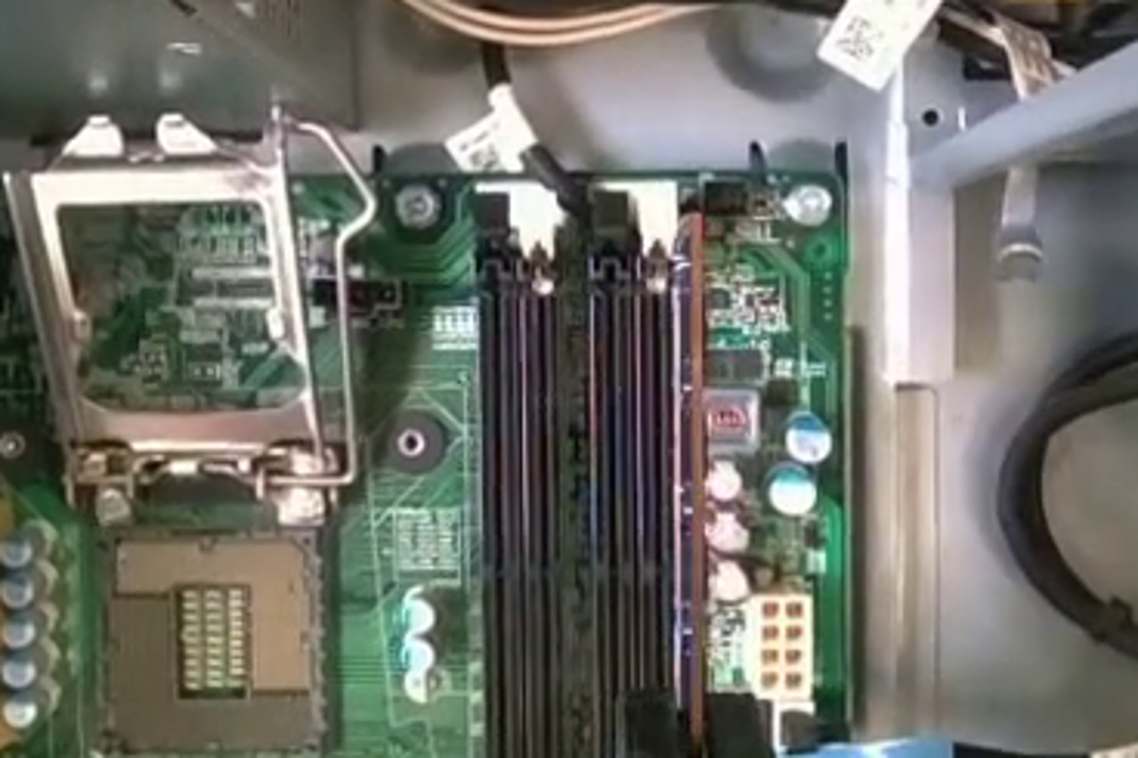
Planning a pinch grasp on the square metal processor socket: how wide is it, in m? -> 0.039 m
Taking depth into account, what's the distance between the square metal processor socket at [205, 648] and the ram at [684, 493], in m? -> 0.094 m
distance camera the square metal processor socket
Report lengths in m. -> 0.227 m
